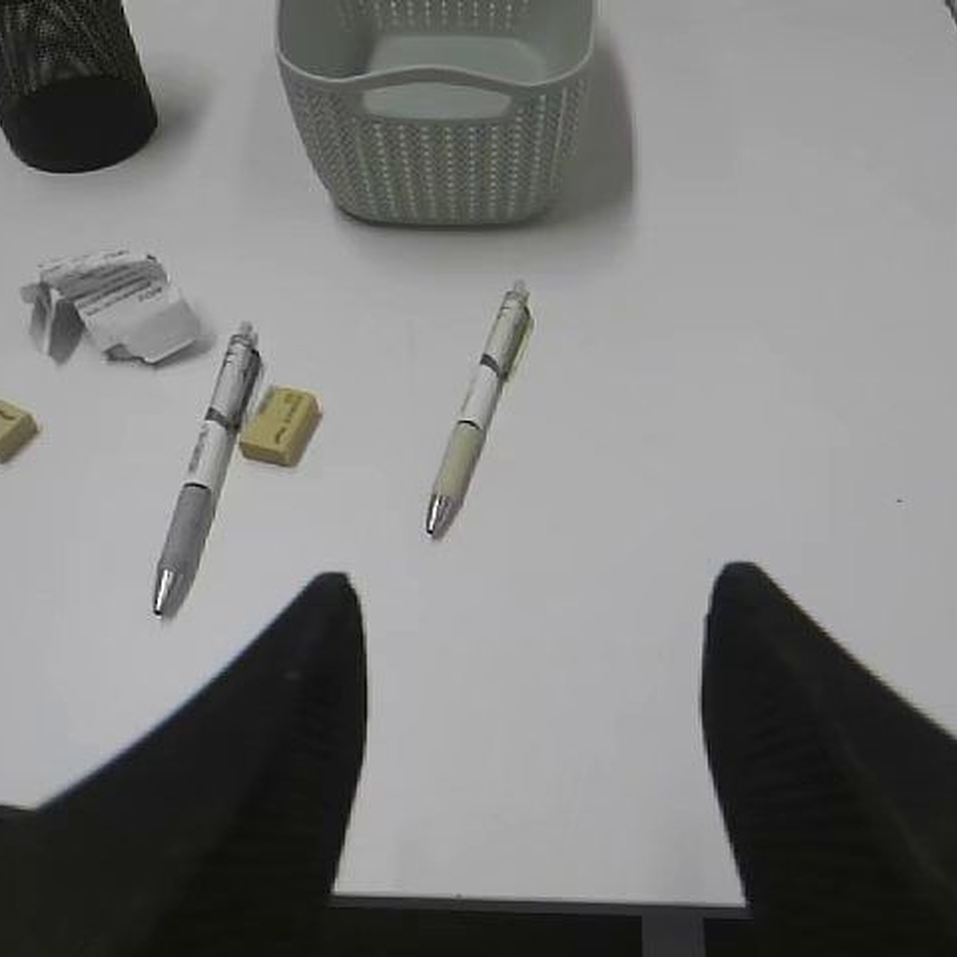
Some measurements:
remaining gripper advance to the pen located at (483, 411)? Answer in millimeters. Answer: 287 millimeters
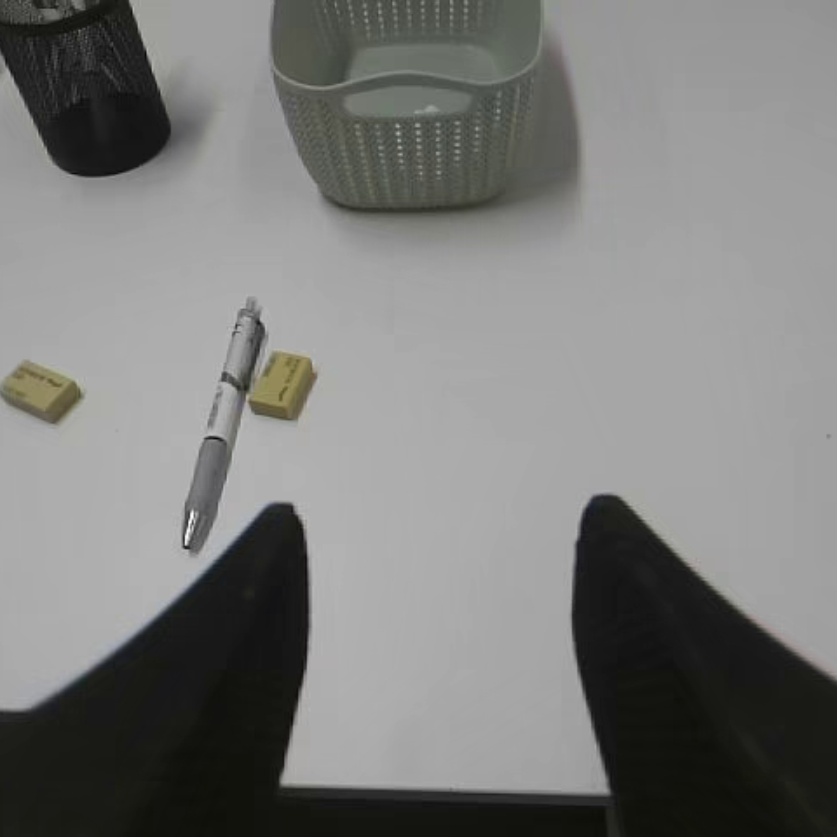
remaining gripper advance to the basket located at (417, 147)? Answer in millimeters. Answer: 363 millimeters
